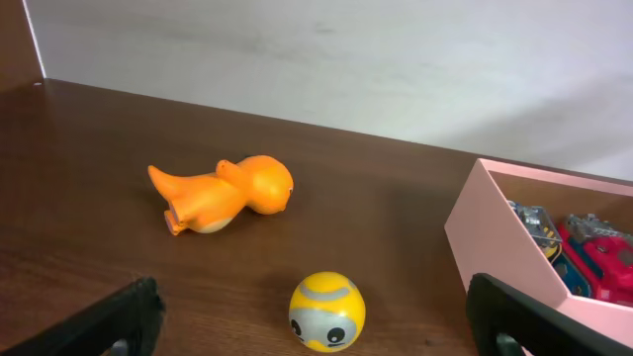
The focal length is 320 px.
From the lens, the spot at pixel (113, 51) is about 0.591 m away.
From the lens, the spot at pixel (493, 93) is about 0.569 m away.
From the lens, the spot at pixel (493, 45) is about 0.529 m away.
From the lens, the spot at pixel (414, 134) is about 0.622 m away.
From the lens, the spot at pixel (534, 196) is about 0.366 m away.
From the lens, the spot at pixel (260, 117) is about 0.618 m away.
